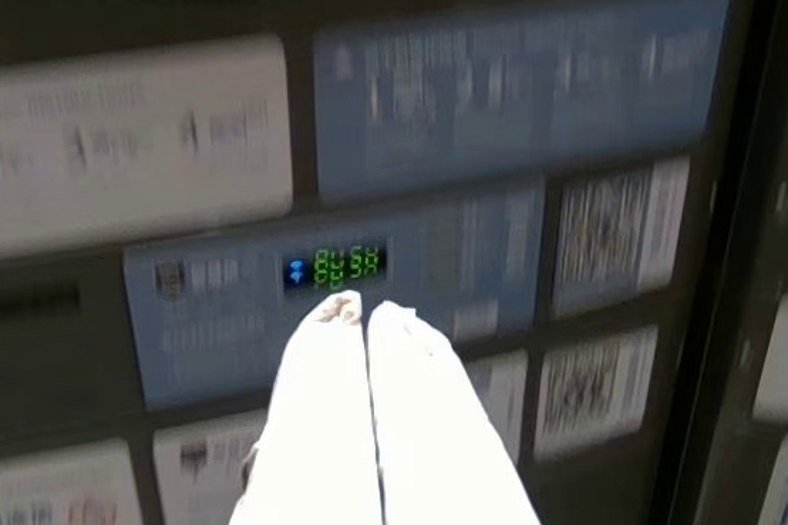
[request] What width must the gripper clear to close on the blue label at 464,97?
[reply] about 99 millimeters
